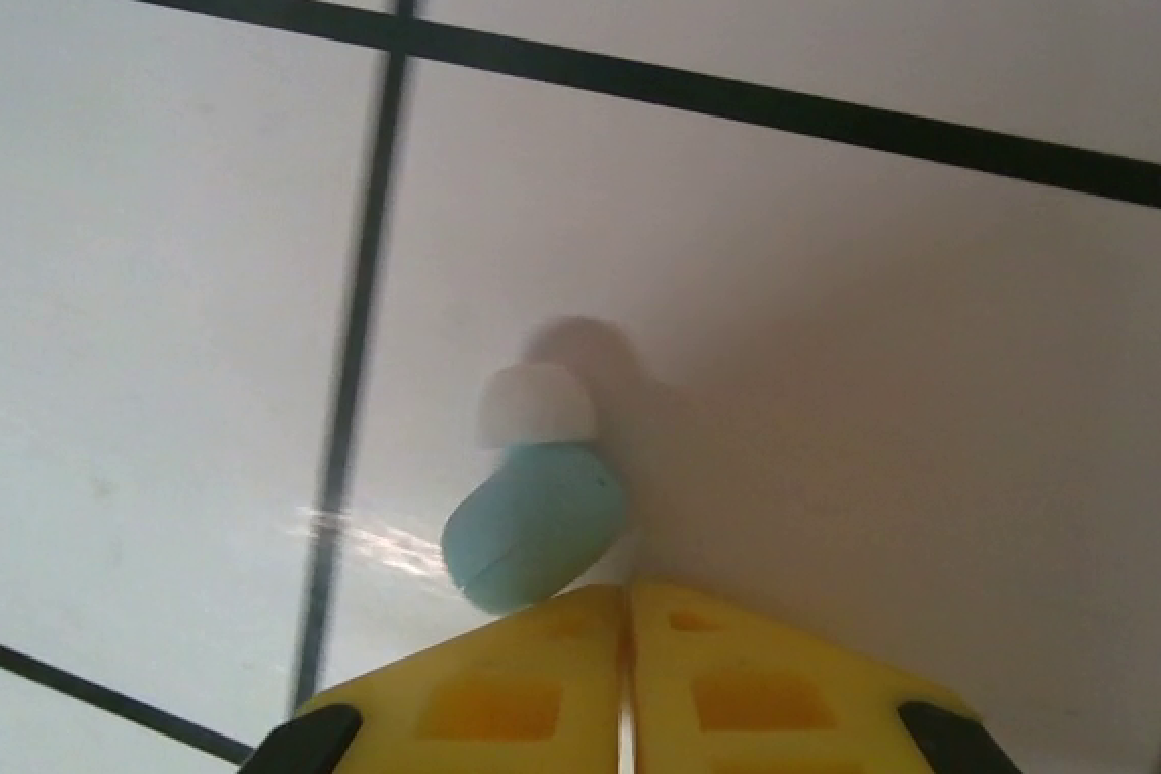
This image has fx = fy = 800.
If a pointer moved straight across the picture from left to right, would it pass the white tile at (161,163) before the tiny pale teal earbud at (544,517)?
yes
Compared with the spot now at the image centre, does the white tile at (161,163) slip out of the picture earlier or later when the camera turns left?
later
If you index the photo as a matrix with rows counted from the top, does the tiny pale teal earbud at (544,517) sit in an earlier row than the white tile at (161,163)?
no
